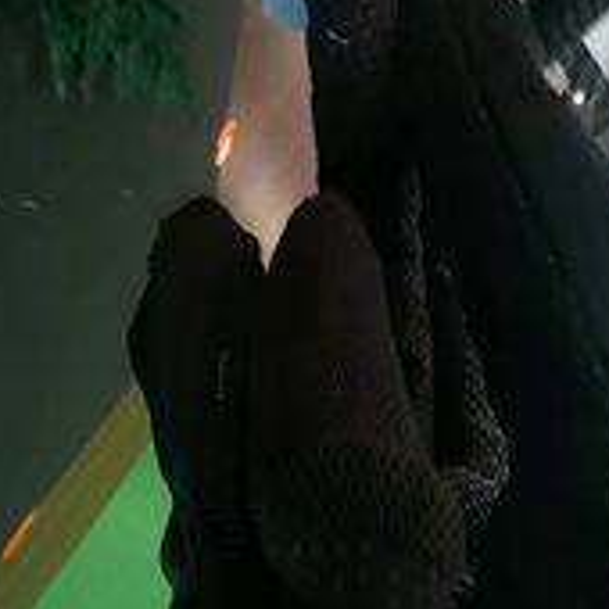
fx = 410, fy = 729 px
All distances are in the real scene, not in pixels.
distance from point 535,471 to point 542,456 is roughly 0.2 centimetres
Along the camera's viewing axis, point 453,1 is 6.9 centimetres out.
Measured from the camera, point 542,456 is 6.0 centimetres away.
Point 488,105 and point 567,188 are 1.4 centimetres apart.
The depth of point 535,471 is 6.1 centimetres.
